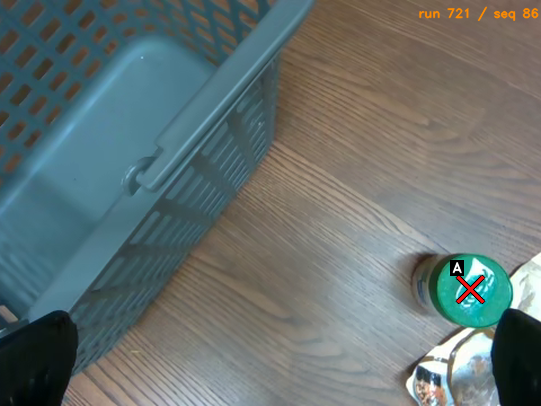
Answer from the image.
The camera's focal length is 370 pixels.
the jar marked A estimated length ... 91mm
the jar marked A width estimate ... 63mm
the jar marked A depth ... 320mm
